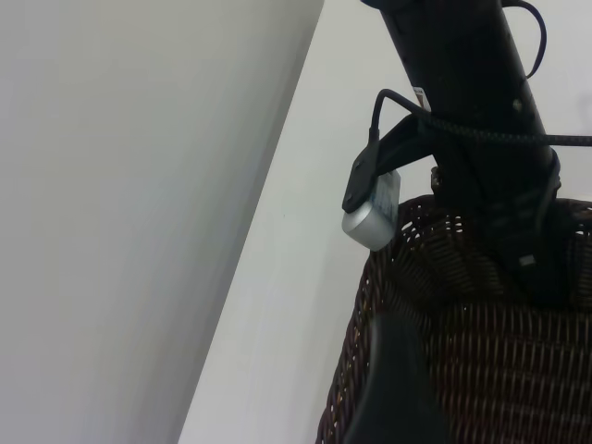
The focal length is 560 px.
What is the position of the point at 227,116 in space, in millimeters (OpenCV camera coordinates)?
(-84, -126, 634)

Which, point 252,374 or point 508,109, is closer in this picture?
point 508,109

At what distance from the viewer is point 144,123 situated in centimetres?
52.8

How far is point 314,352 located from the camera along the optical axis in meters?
0.51

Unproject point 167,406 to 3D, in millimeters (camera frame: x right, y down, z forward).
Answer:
(-140, 185, 594)

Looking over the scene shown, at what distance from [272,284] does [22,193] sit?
24.3 centimetres

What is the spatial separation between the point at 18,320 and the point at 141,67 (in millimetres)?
242

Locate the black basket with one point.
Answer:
[481, 370]

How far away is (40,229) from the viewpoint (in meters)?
0.45

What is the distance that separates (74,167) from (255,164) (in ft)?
0.86

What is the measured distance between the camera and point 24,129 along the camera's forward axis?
1.404 feet

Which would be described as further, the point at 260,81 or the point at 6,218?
the point at 260,81

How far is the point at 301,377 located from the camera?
507 mm

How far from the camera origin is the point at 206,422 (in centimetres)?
54.0

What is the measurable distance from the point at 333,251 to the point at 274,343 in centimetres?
10.5

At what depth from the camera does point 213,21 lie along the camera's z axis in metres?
0.60

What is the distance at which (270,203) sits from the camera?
0.62m

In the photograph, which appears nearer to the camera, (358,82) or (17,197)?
(17,197)
